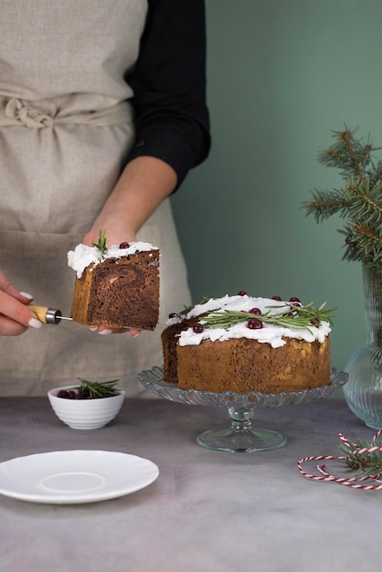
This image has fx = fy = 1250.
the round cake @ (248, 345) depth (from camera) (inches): 58.7
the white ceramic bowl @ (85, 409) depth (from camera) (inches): 61.1
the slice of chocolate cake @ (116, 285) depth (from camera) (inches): 63.3
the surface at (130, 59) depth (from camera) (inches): 77.1
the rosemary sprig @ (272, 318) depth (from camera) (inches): 58.4
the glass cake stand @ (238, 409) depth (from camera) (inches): 60.7
